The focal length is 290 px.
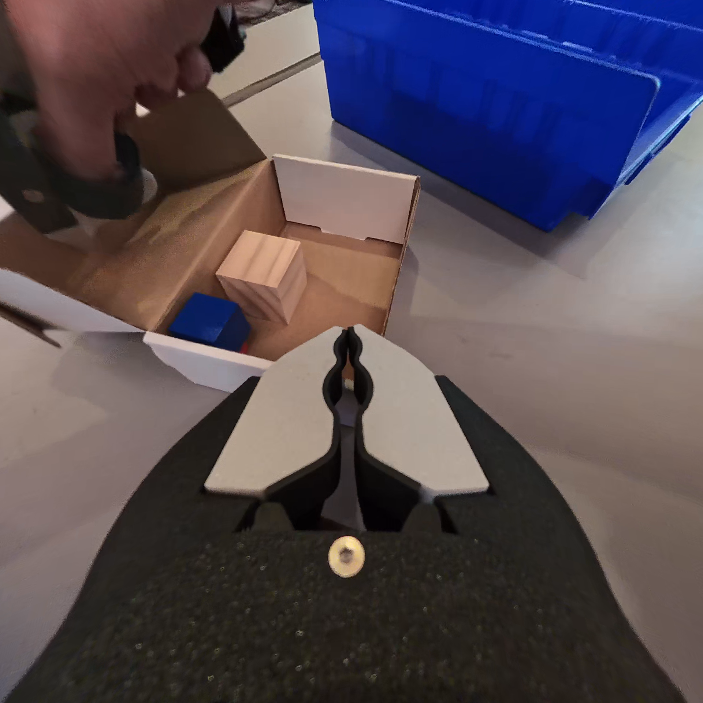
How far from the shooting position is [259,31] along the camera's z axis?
46.7cm

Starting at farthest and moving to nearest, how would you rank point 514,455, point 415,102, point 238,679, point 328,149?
point 328,149 > point 415,102 > point 514,455 > point 238,679

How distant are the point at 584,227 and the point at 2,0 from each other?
0.338 meters

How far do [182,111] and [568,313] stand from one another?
0.878 feet

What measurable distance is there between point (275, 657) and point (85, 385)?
211 mm

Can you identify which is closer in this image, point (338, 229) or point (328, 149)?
point (338, 229)

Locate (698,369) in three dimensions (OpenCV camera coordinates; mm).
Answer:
(214, 11, 182)

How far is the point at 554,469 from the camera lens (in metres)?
0.156

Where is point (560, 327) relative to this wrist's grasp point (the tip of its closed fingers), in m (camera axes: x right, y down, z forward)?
(0.141, -0.006, 0.055)

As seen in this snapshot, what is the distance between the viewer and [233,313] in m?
0.154

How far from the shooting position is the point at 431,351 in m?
0.191

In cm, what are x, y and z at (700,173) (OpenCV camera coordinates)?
(32.9, -16.7, 27.8)

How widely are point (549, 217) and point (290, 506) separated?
0.273 meters

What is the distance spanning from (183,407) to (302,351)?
0.365 feet

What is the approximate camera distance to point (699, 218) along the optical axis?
0.816 feet

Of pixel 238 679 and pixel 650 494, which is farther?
pixel 650 494

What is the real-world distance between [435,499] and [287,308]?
15.5 centimetres

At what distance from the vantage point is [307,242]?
0.237m

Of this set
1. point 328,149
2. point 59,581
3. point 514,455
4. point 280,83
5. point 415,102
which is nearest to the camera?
point 514,455

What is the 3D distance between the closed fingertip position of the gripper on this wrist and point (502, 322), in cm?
11.9

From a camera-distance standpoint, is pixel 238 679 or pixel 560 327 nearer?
pixel 238 679

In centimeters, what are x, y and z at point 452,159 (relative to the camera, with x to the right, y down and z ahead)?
(8.9, -16.9, 25.9)

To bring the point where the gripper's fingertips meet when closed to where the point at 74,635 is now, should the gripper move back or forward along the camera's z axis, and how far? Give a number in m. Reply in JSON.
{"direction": "back", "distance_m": 0.099}

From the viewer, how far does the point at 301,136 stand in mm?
317

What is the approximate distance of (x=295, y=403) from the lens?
0.277 ft

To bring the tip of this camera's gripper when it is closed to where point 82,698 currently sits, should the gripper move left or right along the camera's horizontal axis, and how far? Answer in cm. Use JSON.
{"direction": "left", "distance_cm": 3.2}

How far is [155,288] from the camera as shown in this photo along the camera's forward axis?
0.515 feet
